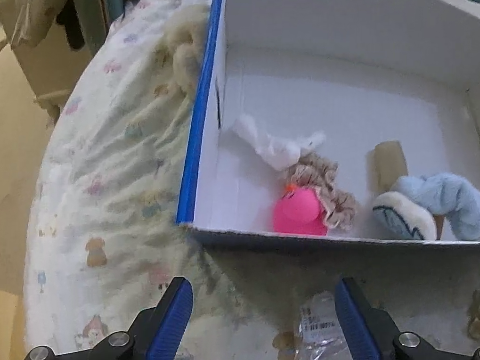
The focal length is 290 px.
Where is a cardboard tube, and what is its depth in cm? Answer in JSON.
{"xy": [388, 163], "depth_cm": 25.7}
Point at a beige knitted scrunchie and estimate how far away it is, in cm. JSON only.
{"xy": [321, 179], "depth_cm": 23.8}
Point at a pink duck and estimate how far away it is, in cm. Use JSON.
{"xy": [296, 212], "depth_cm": 21.6}
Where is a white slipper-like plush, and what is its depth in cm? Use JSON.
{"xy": [402, 217], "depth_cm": 21.5}
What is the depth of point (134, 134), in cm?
27.6
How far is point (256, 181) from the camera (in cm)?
25.8
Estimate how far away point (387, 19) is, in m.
0.232
